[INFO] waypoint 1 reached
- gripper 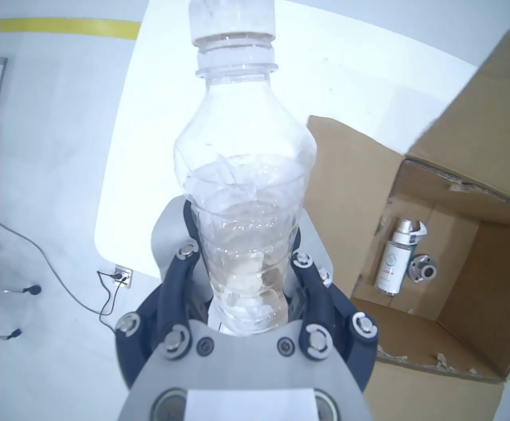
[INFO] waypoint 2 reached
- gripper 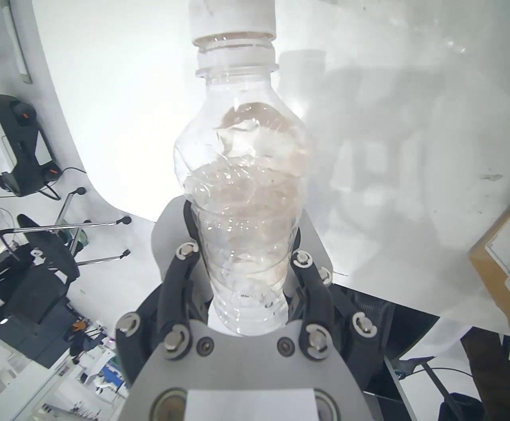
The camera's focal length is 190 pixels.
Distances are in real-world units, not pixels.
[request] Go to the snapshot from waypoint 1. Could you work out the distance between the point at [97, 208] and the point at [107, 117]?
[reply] ~19.8 inches
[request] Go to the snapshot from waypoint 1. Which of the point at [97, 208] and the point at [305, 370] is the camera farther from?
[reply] the point at [97, 208]
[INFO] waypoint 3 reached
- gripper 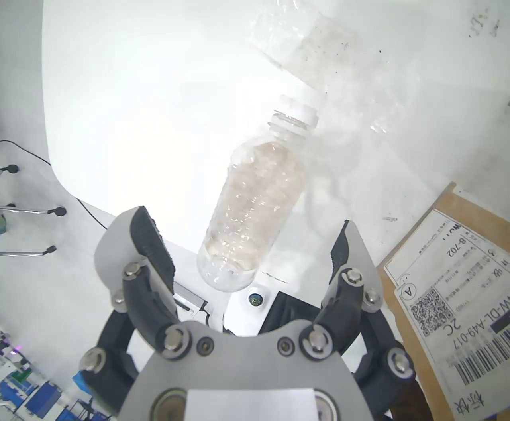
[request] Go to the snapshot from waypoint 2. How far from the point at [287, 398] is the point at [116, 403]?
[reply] ~216.3 inches
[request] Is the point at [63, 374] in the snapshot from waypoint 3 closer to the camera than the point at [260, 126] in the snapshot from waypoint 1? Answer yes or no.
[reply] no
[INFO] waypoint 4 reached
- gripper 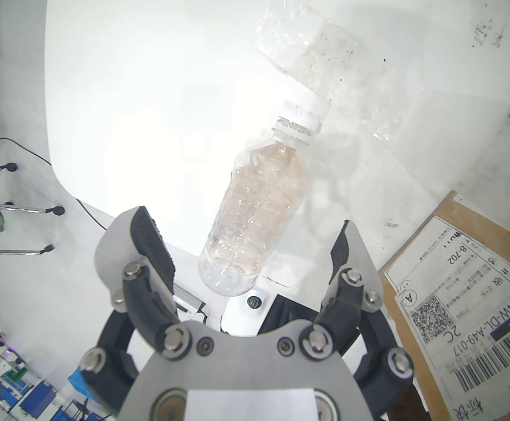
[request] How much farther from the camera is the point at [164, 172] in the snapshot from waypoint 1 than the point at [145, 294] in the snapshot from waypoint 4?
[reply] 12.3 inches
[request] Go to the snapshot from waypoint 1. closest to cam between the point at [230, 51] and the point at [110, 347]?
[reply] the point at [230, 51]
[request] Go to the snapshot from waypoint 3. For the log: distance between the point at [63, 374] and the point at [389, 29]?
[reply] ~144.6 inches
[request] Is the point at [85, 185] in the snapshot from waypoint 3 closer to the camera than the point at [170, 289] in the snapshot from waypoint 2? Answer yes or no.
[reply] no
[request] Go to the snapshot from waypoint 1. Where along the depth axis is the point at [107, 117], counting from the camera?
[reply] ~39.2 inches
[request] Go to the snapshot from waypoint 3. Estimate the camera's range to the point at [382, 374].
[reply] ~2.4 inches
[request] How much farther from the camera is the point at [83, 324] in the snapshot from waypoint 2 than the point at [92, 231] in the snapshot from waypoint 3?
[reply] 81.1 inches
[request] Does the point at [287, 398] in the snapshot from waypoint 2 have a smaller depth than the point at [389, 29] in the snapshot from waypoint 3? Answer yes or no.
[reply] yes
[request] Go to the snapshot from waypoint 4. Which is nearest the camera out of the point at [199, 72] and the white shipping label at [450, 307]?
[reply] the white shipping label at [450, 307]
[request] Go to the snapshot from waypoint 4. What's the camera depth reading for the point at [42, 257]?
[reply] ~56.0 inches
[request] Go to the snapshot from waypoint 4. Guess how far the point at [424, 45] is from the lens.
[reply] ~4.9 inches
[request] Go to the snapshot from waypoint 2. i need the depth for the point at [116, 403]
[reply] ~129.2 inches
